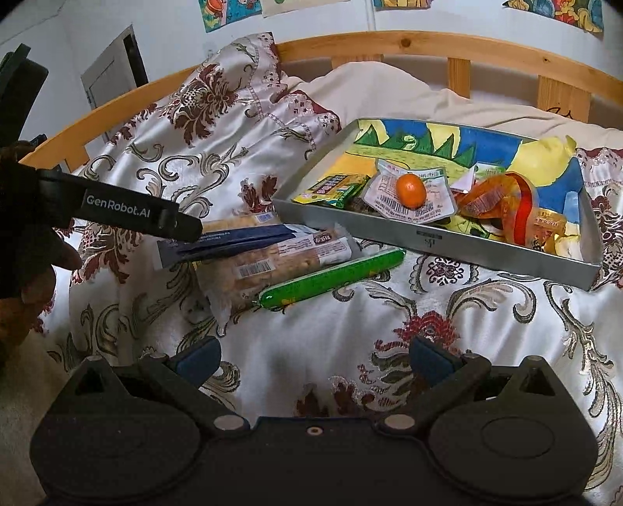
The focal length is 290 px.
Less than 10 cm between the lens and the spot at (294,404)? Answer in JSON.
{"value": false}
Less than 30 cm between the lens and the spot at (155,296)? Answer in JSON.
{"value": true}
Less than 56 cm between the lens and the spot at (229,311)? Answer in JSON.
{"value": true}
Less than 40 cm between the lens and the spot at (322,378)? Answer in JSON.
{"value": true}
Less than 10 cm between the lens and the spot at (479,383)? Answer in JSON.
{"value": true}
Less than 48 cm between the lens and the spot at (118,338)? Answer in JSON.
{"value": true}
